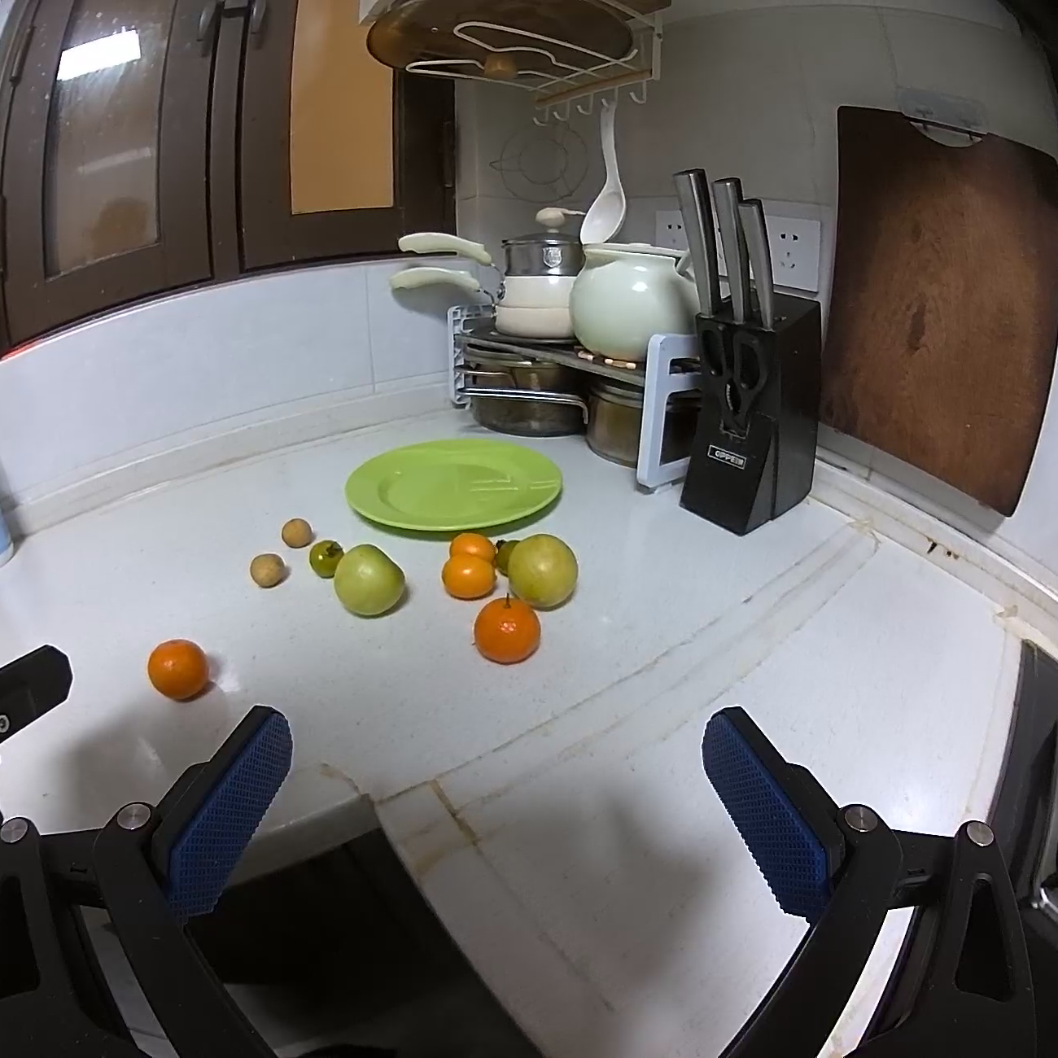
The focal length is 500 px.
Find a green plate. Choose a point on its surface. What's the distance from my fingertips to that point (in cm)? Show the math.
Where the fingertips would meet: at (501, 698), depth ≈ 12.9 cm
Green plate: at (438, 487), depth ≈ 52.6 cm
Ahead = object depth - fingertip depth = 52.6 - 12.9 = 39.7 cm
Right of the fingertips ≈ -6.4 cm
Down from the fingertips ≈ -11.4 cm
Straight-line distance = sqrt(ahead^2 + right^2 + down^2) = sqrt(39.7^2 + (-6.4)^2 + (-11.4)^2) = 41.8 cm
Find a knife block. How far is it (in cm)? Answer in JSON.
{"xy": [745, 475], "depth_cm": 42.3}
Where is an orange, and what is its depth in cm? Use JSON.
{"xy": [175, 666], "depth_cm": 26.2}
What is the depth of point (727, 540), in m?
0.438
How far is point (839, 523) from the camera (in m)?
0.471
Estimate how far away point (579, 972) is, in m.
0.152
